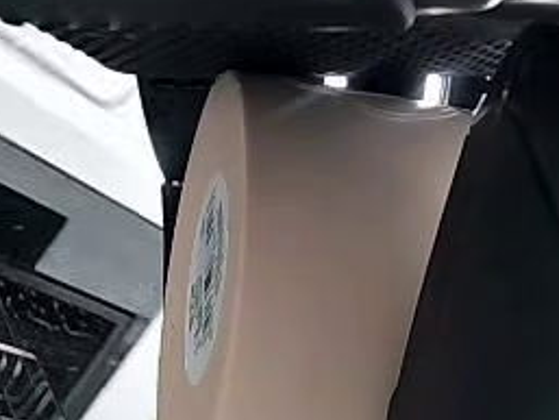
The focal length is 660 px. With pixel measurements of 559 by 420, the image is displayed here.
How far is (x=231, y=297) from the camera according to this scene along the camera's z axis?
8.5 cm

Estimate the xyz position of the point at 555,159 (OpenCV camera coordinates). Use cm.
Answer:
(2.6, -0.5, 6.0)

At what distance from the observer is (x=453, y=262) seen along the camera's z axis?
0.07 meters

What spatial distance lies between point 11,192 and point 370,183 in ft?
1.92

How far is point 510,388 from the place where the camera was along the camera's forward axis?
0.215 feet

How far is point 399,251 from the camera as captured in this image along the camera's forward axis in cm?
8.4

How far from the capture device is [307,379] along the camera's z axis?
83 mm

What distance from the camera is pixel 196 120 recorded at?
11.8 centimetres

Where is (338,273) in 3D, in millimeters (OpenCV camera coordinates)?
(8, 8, 84)

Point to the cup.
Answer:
[292, 312]

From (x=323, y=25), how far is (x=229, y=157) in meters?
0.03

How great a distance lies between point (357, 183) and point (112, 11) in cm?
3.6

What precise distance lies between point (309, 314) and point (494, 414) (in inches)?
1.01

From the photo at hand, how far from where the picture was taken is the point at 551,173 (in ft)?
0.20

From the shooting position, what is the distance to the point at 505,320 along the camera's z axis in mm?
66
